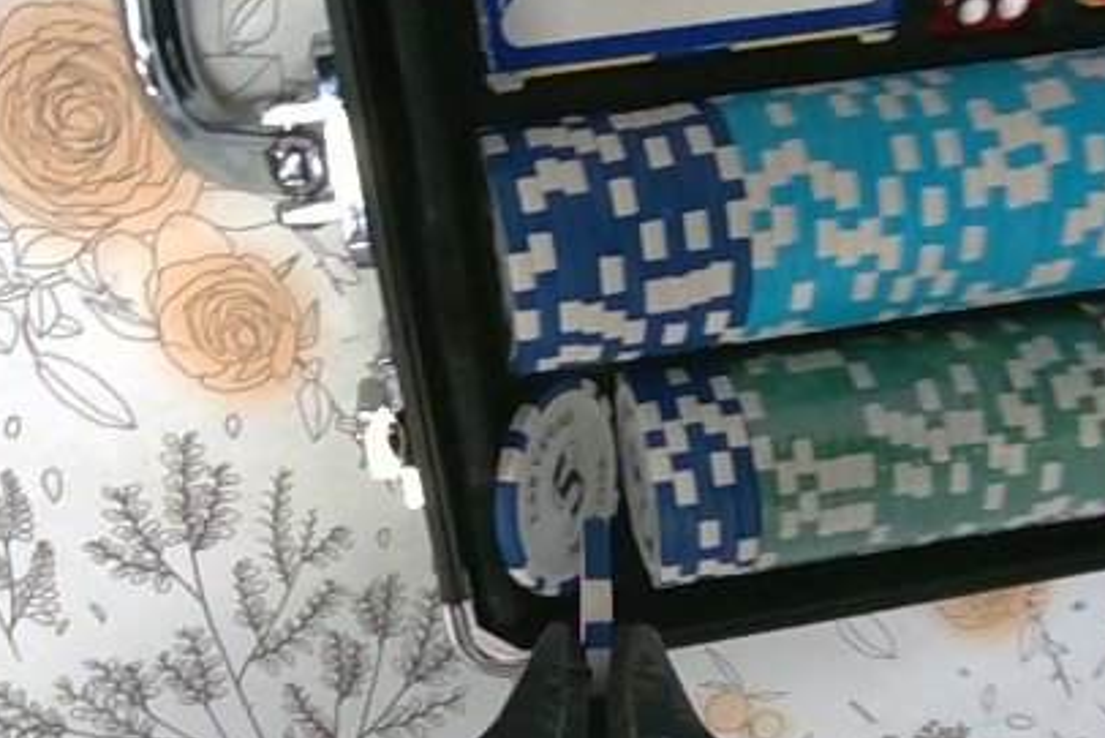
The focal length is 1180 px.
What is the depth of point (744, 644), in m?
0.268
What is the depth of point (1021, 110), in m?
0.181
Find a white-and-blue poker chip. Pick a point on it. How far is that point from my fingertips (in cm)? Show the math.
Where the fingertips would meet: at (600, 646), depth ≈ 14.9 cm
White-and-blue poker chip: at (559, 458), depth ≈ 20.3 cm
Forward = object depth − fingertip depth = 20.3 − 14.9 = 5.4 cm
Right of the fingertips ≈ -0.7 cm
Down from the fingertips ≈ -2.6 cm
Straight-line distance = √(forward² + right² + down²) = √(5.4² + (-0.7)² + (-2.6)²) = 6.0 cm
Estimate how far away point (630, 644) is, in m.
0.132
